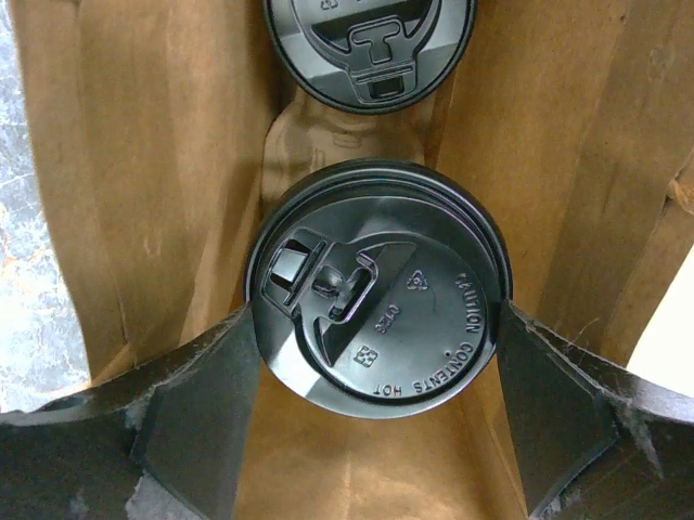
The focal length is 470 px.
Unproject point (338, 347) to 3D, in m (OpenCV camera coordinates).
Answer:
(-0.002, 0.027, 0.146)

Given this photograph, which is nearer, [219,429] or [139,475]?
[139,475]

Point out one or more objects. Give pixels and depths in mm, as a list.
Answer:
- coffee cup [383, 287]: 141 mm

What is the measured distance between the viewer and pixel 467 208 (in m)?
0.138

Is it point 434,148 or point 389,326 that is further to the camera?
point 434,148

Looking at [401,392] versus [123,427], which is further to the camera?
[401,392]

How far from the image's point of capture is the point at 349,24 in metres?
0.194

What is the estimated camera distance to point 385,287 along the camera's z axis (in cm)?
14.1

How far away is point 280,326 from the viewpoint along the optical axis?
14.4 centimetres

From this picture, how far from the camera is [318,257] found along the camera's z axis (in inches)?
5.38

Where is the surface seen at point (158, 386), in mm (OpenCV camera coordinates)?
(-33, 22, 86)

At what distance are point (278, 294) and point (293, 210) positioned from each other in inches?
0.98

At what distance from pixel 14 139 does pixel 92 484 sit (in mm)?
250

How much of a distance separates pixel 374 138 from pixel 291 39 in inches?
3.49

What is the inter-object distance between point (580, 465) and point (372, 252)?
77mm

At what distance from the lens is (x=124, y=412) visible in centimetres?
7.2

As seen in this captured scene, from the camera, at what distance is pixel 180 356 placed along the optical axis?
0.103 metres

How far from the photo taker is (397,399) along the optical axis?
0.149m
